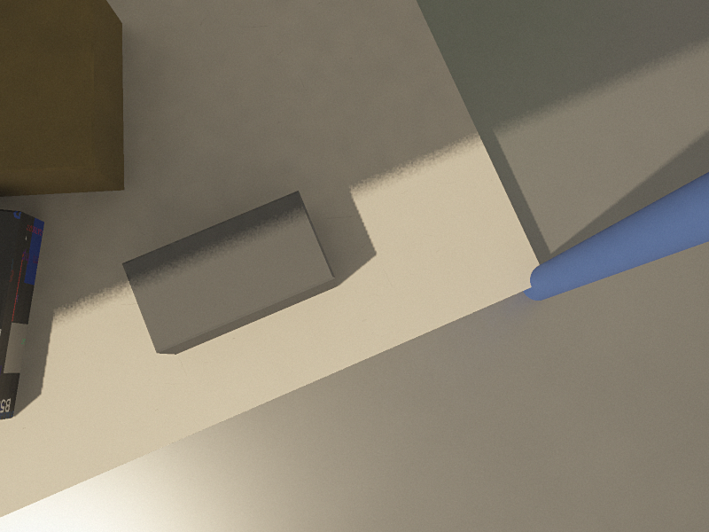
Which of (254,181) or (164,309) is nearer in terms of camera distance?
(164,309)

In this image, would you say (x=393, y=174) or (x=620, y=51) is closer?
(x=393, y=174)

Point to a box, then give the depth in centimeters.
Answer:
[229,275], 26.2 centimeters

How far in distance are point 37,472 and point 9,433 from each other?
18 millimetres

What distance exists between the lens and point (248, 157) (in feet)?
0.976

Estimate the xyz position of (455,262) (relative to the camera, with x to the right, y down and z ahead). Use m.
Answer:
(0.039, -0.001, 0.292)

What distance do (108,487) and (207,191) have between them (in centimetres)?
12.3

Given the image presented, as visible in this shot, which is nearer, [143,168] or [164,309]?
[164,309]

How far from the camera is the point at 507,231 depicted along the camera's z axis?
293 mm

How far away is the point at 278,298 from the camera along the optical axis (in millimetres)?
260

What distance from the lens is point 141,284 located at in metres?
0.261

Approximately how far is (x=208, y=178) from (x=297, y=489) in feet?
0.417

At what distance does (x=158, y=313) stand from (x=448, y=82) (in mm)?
144

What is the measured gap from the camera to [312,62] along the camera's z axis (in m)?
0.303

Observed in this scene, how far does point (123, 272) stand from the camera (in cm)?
29.2

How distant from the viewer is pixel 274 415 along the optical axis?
299mm

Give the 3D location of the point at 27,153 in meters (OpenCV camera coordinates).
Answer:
(-0.114, -0.039, 0.262)

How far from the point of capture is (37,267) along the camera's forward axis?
292 millimetres
